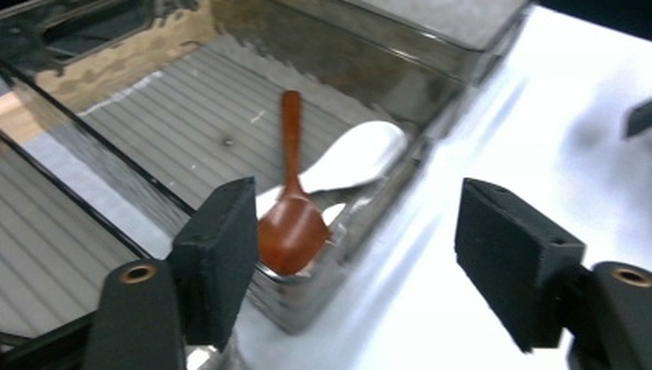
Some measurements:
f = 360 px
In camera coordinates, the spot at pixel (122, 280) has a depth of 63 millimeters.
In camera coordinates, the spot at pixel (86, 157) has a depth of 226 millimeters.
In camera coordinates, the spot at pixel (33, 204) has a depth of 223 millimeters.
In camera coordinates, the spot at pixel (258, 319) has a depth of 190 millimeters.
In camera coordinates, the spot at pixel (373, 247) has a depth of 219 millimeters.
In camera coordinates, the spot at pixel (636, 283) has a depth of 61 millimeters.
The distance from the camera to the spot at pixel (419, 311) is 198 millimeters.
